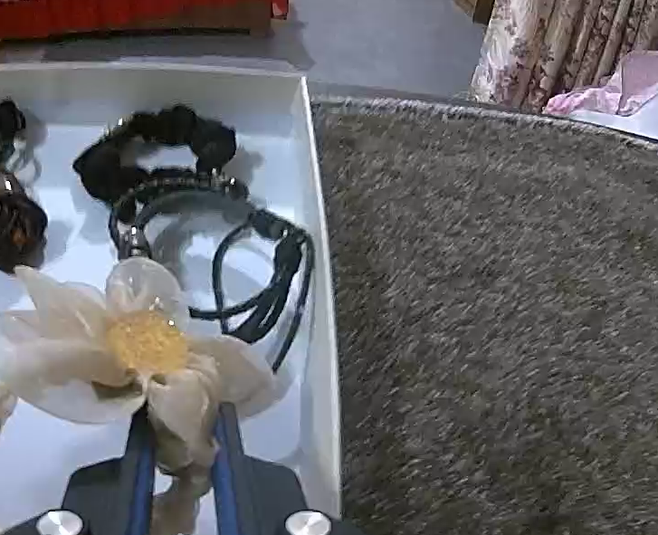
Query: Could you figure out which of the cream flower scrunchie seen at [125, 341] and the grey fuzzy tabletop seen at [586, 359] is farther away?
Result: the grey fuzzy tabletop
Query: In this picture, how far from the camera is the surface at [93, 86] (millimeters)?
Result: 232mm
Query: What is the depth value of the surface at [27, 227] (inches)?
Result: 7in
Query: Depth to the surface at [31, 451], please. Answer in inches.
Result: 6in
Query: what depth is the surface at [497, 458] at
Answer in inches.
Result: 7in
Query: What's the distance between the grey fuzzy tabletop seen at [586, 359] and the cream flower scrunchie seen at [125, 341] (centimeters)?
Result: 18cm
